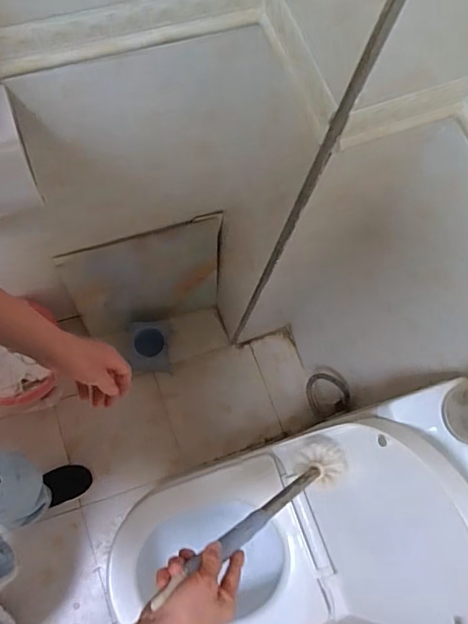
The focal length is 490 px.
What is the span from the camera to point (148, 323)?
1.35m

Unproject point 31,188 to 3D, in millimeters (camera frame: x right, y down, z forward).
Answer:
(-281, -169, 658)

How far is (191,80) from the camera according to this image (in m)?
0.78

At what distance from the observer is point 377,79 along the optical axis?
22.52 inches

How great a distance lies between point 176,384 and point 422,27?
3.576 feet

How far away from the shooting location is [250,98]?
2.763 ft

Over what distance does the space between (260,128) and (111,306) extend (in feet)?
2.08

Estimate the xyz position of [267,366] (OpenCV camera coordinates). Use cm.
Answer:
(9.1, 16.6, 146.6)

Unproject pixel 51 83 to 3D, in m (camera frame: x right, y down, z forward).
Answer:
(-0.261, -0.321, 0.685)

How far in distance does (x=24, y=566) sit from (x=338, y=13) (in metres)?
1.38

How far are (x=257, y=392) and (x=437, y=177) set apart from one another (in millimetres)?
817

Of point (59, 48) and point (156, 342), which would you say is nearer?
point (59, 48)

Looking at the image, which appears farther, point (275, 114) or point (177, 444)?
point (177, 444)

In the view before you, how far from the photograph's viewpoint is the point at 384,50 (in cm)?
53.6

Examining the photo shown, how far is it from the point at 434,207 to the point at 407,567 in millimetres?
631

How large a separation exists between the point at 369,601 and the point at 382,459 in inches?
10.12

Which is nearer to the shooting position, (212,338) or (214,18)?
(214,18)

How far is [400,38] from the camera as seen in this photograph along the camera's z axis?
53.1 centimetres

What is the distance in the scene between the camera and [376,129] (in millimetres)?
650

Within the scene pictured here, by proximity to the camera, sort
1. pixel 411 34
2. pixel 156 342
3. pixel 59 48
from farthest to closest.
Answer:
pixel 156 342 → pixel 59 48 → pixel 411 34

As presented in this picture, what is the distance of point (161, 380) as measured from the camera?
142.7cm

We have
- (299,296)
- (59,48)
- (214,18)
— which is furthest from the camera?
(299,296)

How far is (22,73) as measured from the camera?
63.4cm
